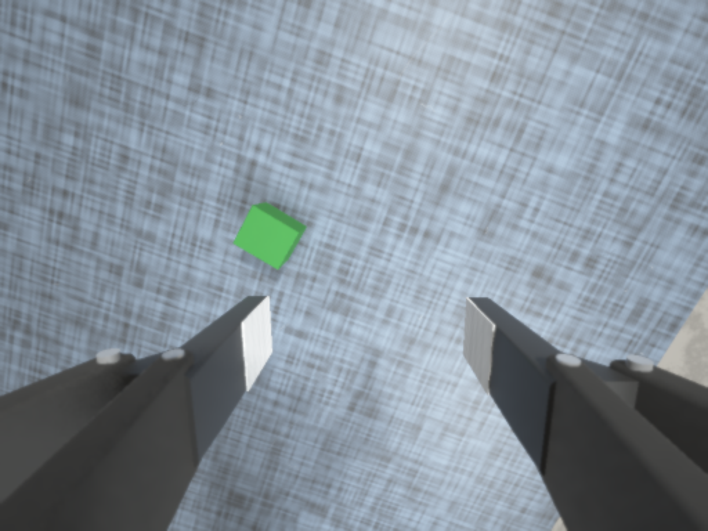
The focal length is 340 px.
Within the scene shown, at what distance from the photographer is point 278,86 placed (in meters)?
0.272

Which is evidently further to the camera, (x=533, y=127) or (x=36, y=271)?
(x=36, y=271)

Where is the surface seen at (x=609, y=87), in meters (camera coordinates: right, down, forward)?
(0.193, -0.134, 0.260)

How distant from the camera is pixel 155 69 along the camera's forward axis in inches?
10.77

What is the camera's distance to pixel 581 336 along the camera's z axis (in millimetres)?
308

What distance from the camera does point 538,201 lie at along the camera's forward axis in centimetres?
28.2

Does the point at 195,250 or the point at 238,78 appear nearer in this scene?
the point at 238,78

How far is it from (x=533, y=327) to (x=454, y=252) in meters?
0.100

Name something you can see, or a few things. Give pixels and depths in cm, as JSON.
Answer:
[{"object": "block", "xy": [270, 234], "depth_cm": 26.3}]

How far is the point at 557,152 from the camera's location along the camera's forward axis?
0.273m

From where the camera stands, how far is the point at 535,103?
0.871 feet

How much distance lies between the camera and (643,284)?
0.294m

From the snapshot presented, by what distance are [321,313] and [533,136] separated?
22.9cm

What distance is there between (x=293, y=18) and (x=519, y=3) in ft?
0.545

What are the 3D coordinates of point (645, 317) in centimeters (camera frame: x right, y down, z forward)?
(25.4, 4.5, 30.1)

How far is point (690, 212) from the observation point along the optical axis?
278 millimetres

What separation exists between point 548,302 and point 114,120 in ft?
1.309

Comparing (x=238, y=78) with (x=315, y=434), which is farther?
(x=315, y=434)
